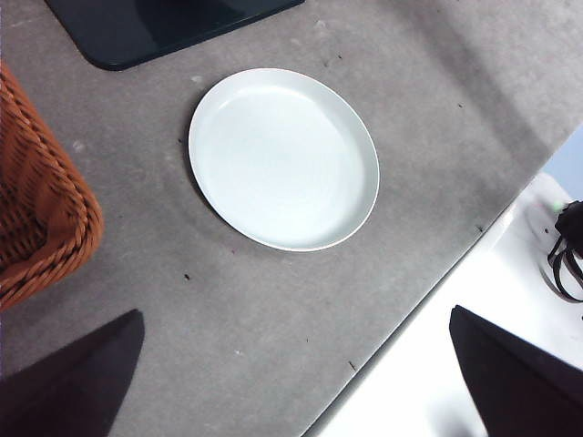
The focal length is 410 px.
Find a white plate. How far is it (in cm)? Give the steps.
Pixel: (284, 161)
Edge pixels: (212, 88), (355, 231)
Apparent span = sqrt((355 - 212)^2 + (231 - 88)^2) = 202 px
True span: about 18.8 cm
Depth = focal length * true span / apparent span = 410 * 18.8 / 202 = 38.2 cm
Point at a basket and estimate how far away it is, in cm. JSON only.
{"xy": [51, 218], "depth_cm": 28.7}
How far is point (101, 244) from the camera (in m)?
0.320
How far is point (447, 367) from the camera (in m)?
0.396
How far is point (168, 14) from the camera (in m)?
0.402
